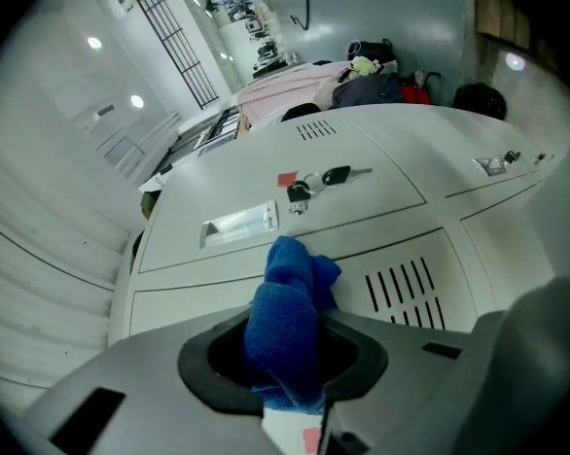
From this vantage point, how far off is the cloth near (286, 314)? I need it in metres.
0.067 m
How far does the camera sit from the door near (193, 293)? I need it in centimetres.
13.9 cm
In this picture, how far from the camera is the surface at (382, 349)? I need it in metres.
0.044 m
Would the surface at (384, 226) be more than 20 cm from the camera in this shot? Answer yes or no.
no
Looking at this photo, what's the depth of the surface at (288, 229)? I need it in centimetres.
15.2 cm
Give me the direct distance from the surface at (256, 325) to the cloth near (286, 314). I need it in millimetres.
16 mm
